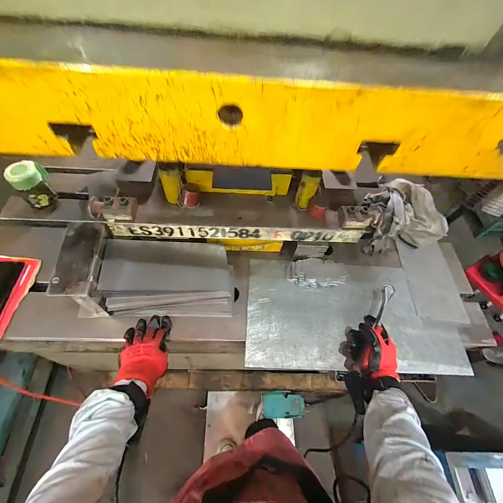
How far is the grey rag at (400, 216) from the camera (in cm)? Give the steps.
Endpoints: (364, 232), (447, 232)
Actual size ~ 23.3 cm
Size in the image = 447 - 364 = 83 px
Focal length ~ 270 px
Distance = focal length * actual size / size in the image = 270 * 23.3 / 83 = 75.8 cm
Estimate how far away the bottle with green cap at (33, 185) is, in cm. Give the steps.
Endpoints: (13, 162), (56, 206)
Actual size ~ 15.4 cm
Size in the image = sqrt((56 - 13)**2 + (206 - 162)**2) = 62 px
Distance = focal length * actual size / size in the image = 270 * 15.4 / 62 = 67.1 cm
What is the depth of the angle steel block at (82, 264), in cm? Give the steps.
Endpoints: (76, 222), (79, 317)
Actual size ~ 20.5 cm
Size in the image = sqrt((79 - 76)**2 + (317 - 222)**2) = 95 px
Distance = focal length * actual size / size in the image = 270 * 20.5 / 95 = 58.3 cm
